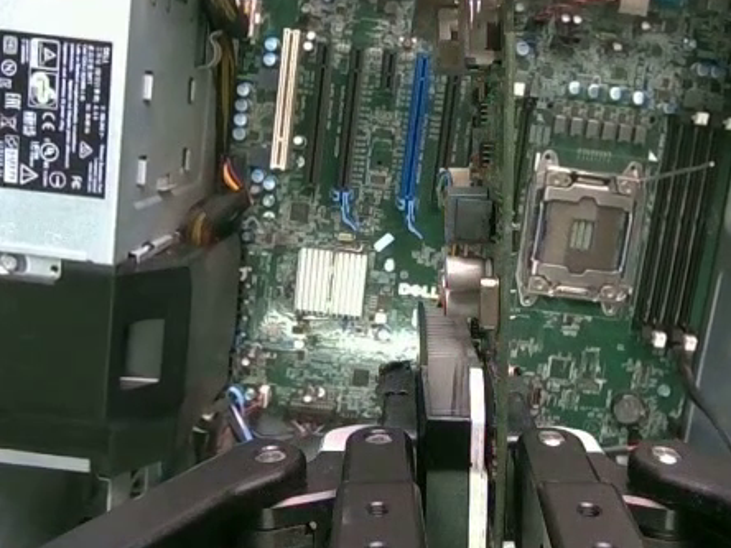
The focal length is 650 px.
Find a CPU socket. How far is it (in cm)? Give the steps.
Position in the image: (582, 229)
Opposite edges: (573, 298), (588, 173)
Size in pixels = √((588 - 573)² + (298 - 173)²) = 126 px
Physical size ≈ 8.2 cm
Distance from the camera = focal length × physical size / size in pixels = 650 × 8.2 / 126 = 42.3 cm
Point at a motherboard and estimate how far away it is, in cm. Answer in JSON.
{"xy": [366, 142], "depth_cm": 41.2}
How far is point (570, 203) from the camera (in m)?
0.417
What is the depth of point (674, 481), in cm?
10.0
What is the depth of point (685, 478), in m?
0.100
